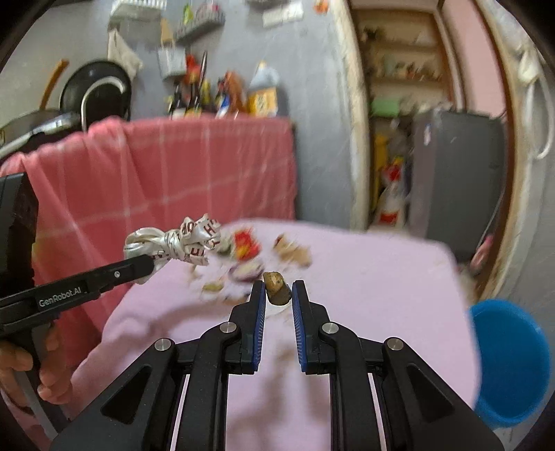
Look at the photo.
Question: Which sits closer to the camera, the spot at [220, 276] or the spot at [329, 178], in this frame?
Answer: Should be the spot at [220, 276].

Question: What distance is there between the spot at [134, 346] and the spot at [329, 178]?
Answer: About 75.0 centimetres.

Question: Say how far the spot at [259, 331] is from the spot at [193, 269].
Answer: It comes to 25.0 centimetres.

Question: Distance of the spot at [376, 64] from the lens?
Answer: I'd estimate 129.5 centimetres.

Question: distance camera the spot at [119, 218]
Answer: Roughly 25.2 centimetres from the viewpoint.

